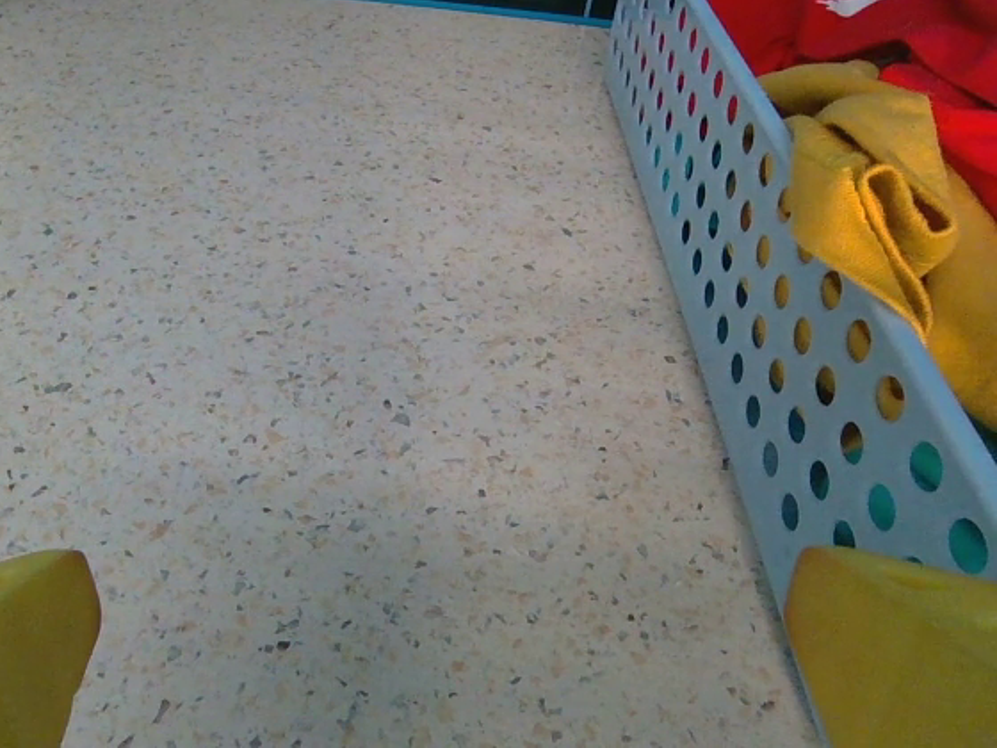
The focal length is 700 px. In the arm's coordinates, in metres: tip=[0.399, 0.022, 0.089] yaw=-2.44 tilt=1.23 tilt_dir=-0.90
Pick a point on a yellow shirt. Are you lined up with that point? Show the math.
Yellow shirt: pixel (875, 198)
Going straight down, the gripper lands at: (410, 740)
Gap right in the picture ≈ 0.082 m
Gap up in the picture ≈ 0.069 m
Picture right, in the arm's axes = (cos(yaw), sin(yaw)) = (cos(-2.44), sin(-2.44)) = (-0.764, -0.645)
Picture up, in the arm's axes = (-sin(yaw), cos(yaw)) = (0.645, -0.764)
Move = gap right · picture right + gap up · picture up = 0.082 · (-0.764, -0.645) + 0.069 · (0.645, -0.764) = (-0.018, -0.106) m
New position = tip + move = (0.399, 0.022) + (-0.018, -0.106) = (0.381, -0.084) m
Distance to move = √((-0.018)² + (-0.106)²) = 0.108 m
Lined up (within 0.02 m)? 0.108 ≥ 0.02, so no
